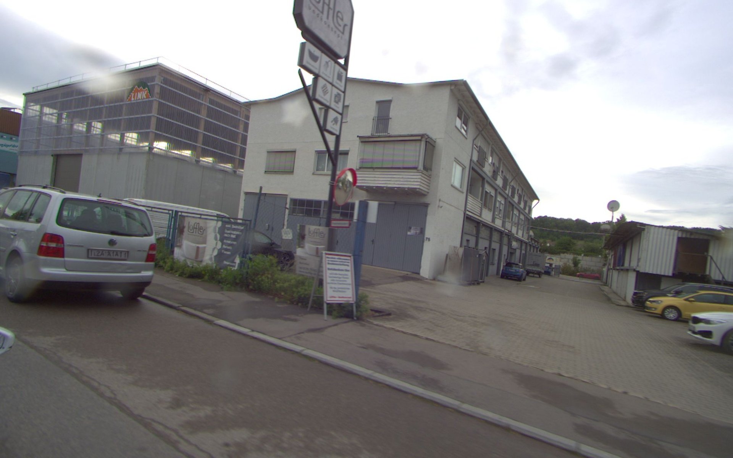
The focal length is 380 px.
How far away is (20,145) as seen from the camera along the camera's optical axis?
50.1 m

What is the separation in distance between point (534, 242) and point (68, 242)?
60.8 meters

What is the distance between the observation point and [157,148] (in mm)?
29846

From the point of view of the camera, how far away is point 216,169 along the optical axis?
34548 millimetres

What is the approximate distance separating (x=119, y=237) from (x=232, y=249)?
10.5 feet

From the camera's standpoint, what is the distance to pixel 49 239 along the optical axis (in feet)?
16.8

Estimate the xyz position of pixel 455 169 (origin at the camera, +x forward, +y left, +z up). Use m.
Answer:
(21.57, -4.98, 3.85)

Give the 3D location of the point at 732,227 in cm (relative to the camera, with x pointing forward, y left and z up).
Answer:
(3651, -3531, 110)

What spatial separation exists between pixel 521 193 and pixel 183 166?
110 feet

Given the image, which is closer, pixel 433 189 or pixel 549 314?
pixel 549 314

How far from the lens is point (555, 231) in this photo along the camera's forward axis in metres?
29.0

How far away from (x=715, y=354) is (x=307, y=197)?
19052 mm

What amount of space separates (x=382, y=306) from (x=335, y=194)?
3115 mm

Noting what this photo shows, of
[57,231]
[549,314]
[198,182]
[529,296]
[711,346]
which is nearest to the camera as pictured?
[57,231]

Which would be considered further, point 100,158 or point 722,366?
point 100,158

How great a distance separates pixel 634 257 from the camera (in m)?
25.2

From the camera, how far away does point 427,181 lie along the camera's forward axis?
18589 mm

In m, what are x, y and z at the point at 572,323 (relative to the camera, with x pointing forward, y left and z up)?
(11.07, -6.01, -2.39)

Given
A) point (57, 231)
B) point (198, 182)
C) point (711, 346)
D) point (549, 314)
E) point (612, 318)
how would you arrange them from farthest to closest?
point (198, 182) > point (612, 318) > point (549, 314) > point (711, 346) > point (57, 231)

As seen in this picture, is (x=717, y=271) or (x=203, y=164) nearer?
(x=717, y=271)

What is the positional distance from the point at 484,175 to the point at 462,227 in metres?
5.46

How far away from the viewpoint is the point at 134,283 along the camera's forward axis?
5861 millimetres

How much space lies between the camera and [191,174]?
3260cm
